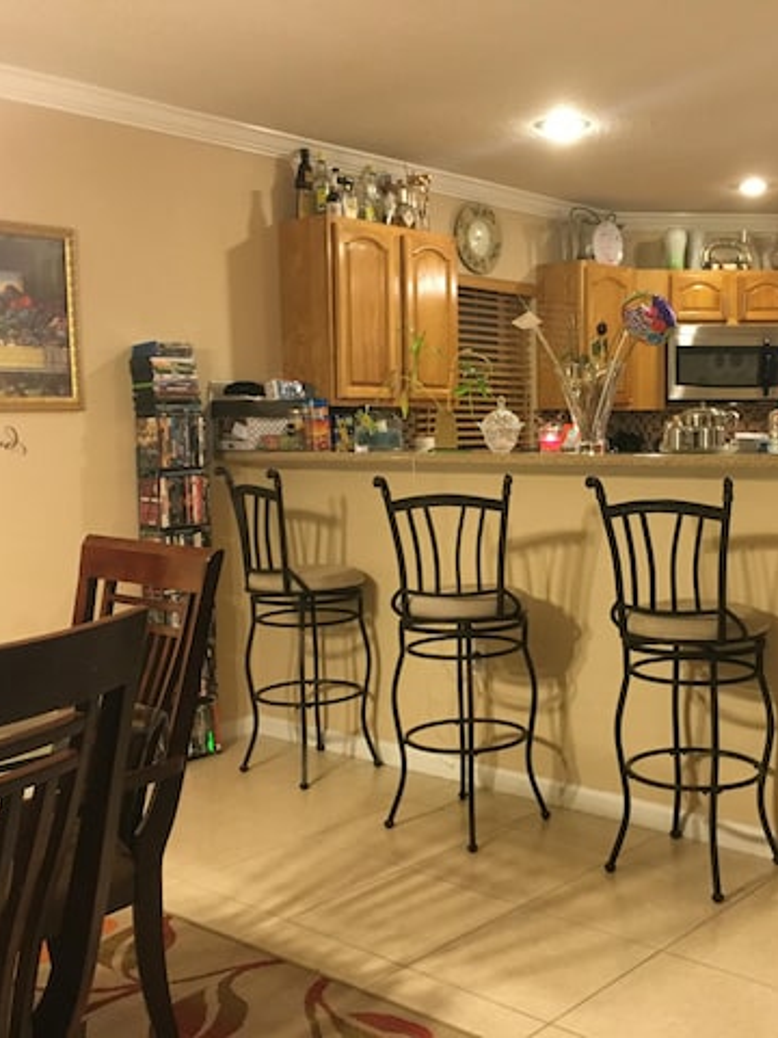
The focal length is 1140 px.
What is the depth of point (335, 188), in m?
4.766
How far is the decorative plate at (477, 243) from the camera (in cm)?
585.2
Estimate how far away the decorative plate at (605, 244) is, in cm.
640.6
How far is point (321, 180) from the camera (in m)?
4.781
